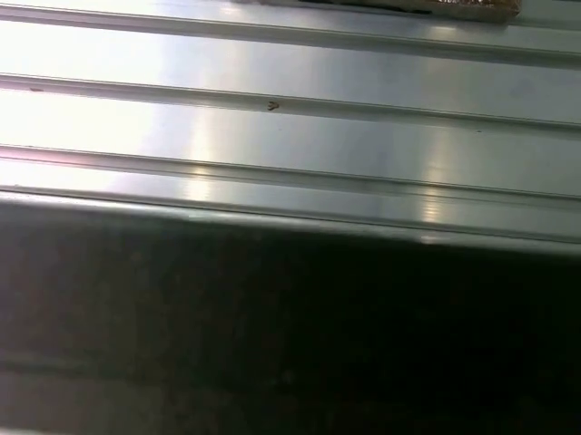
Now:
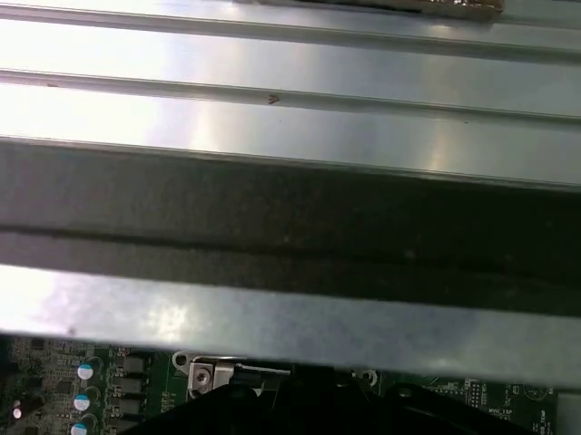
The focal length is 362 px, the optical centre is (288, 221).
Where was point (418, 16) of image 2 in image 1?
[428, 18]
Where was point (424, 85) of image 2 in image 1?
[434, 92]
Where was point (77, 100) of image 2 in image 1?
[68, 105]
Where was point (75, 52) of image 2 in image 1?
[66, 54]
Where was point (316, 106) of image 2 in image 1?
[318, 113]
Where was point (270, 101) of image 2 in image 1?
[270, 107]
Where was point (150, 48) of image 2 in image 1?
[144, 50]
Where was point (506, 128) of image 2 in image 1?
[520, 138]
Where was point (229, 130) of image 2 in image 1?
[226, 137]
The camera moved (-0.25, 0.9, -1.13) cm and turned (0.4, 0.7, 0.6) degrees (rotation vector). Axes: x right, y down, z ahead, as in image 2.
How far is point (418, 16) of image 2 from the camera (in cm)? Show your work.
Same point in image 1: (428, 18)
Lens distortion: small
Corrected for the turn = (428, 18) rotated by (-0.4, -0.7, -0.6) degrees = (420, 21)
Shift in y = 21 - 16 = 5 px, too small to triangulate
Depth by eye ≈ 21.3 cm
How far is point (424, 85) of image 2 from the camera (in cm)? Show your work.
Same point in image 1: (434, 92)
Lens distortion: small
Corrected for the turn = (434, 92) rotated by (-0.4, -0.7, -0.6) degrees = (427, 94)
Shift in y = 94 - 85 = 9 px, too small to triangulate
Depth by eye ≈ 21.3 cm
